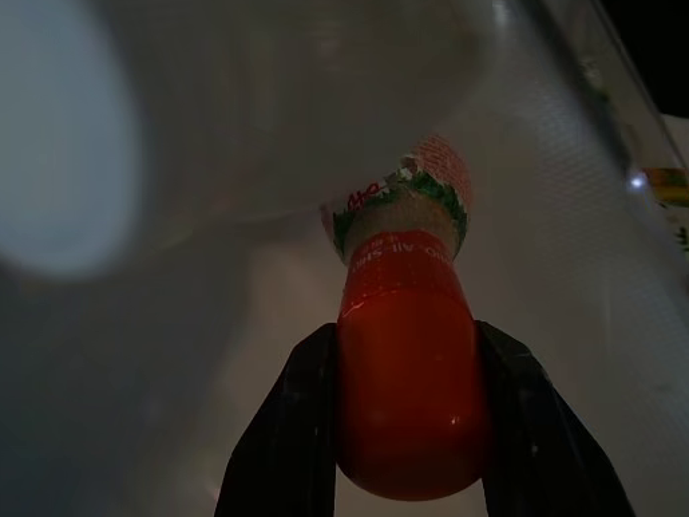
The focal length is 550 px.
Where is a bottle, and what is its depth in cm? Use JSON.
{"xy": [412, 414], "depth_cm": 7.9}
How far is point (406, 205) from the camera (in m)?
0.124
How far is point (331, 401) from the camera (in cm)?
8.5
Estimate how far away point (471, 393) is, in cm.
8.4
